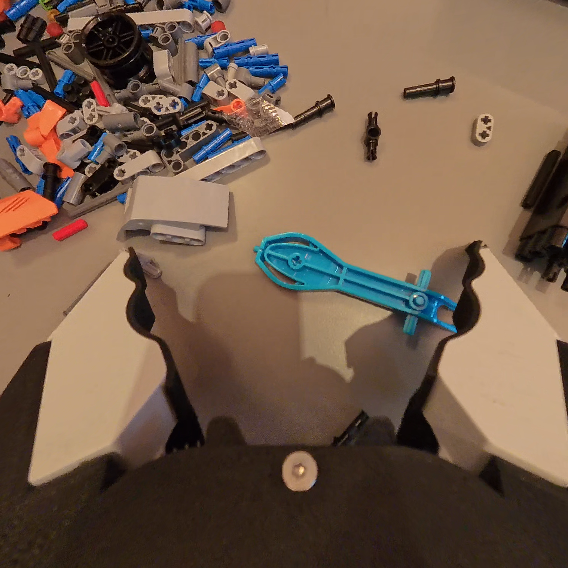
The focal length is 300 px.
- In this picture, how far from the camera is the point at (9, 91)?
- 16.9 cm
- Compute the depth of the point at (453, 302) in camera coordinates.
- 12.9 cm
- camera to the point at (36, 176) distance pls
- 16.6 cm
- What's the z-distance of the point at (302, 396) from the camera?
- 13.7 cm
- At what distance from the camera does the point at (179, 324) appear?
- 14.8 cm
- How far apart are the point at (453, 302) and the point at (9, 91) in real space, point to point?
- 25.6 cm
- What distance is the point at (491, 80) from the camera at?
- 14.1 cm
